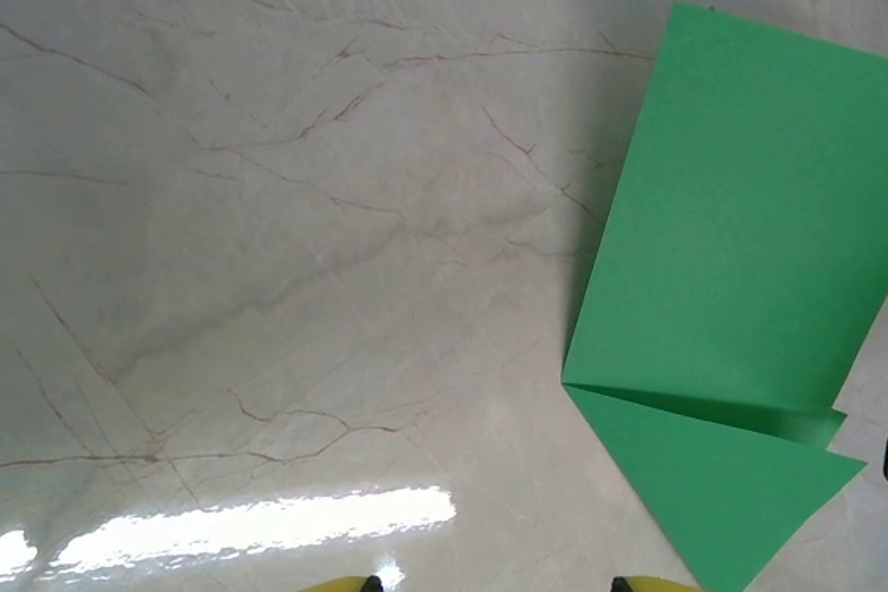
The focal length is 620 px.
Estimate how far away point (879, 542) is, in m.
0.321
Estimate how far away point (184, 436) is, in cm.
12.3
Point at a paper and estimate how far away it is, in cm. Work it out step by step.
Location: (754, 276)
Edge pixels: (675, 547), (830, 44)
Size in pixels = √((830 − 675)² + (547 − 44)²) = 526 px
True size ≈ 15.7 cm
Distance from the camera = focal length × true size ÷ size in pixels = 620 × 15.7 ÷ 526 = 18.5 cm
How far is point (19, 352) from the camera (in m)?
0.105
